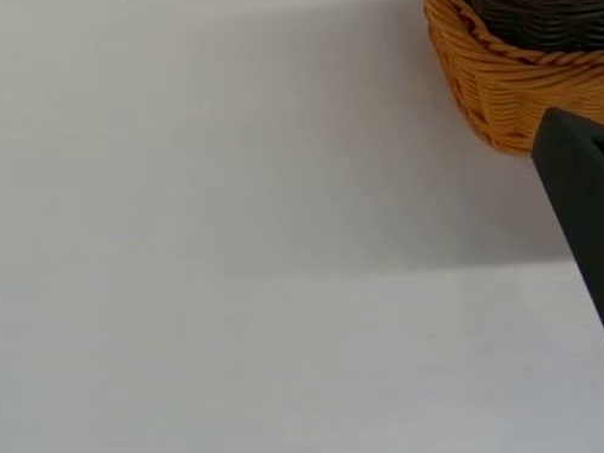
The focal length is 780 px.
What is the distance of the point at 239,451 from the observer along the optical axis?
0.301 metres

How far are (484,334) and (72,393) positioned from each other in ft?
0.561

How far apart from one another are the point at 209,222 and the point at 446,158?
0.413 ft

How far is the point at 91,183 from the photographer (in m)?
0.384

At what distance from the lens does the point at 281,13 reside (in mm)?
482

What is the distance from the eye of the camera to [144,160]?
39.6 centimetres

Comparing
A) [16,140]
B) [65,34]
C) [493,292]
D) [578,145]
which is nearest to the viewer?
[578,145]

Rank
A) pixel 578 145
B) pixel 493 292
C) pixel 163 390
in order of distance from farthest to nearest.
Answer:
1. pixel 493 292
2. pixel 163 390
3. pixel 578 145

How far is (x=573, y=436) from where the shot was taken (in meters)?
0.313

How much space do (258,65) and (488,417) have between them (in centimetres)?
23.4

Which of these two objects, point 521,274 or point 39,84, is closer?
point 521,274

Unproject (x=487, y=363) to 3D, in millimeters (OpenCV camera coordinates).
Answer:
(73, 54, 331)

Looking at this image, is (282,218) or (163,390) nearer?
(163,390)

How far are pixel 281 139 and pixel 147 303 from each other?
12.0 centimetres

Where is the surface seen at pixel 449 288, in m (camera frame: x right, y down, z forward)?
(0.062, 0.026, 0.354)

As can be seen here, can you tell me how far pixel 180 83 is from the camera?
0.437 m

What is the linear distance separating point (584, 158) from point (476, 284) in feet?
0.806

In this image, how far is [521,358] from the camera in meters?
0.333

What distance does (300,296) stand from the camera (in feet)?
1.139

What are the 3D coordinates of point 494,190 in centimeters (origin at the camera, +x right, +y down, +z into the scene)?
(9.2, -1.8, 39.2)

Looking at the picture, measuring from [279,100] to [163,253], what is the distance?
4.77 inches

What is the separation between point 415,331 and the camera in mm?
338

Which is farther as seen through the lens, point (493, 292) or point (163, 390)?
point (493, 292)
